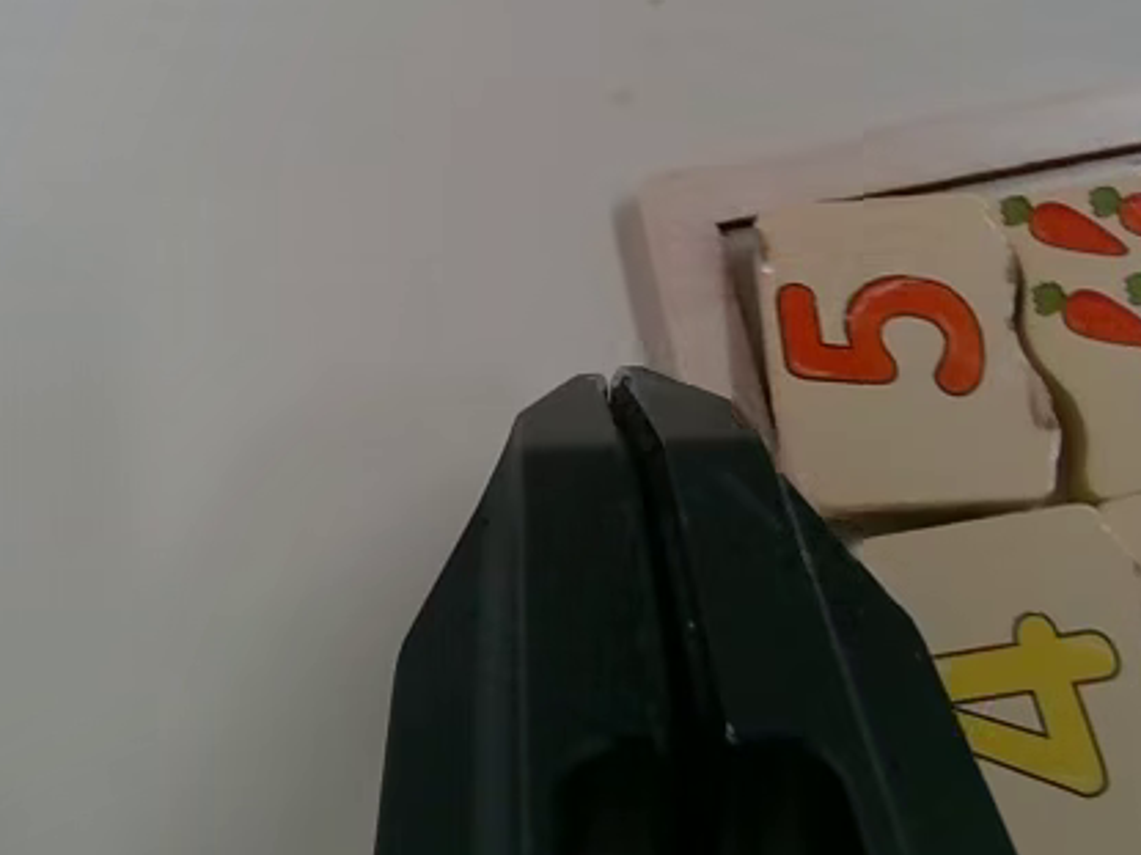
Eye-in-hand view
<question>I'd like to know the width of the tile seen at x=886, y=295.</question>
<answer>The tile seen at x=886, y=295: about 27 mm.</answer>
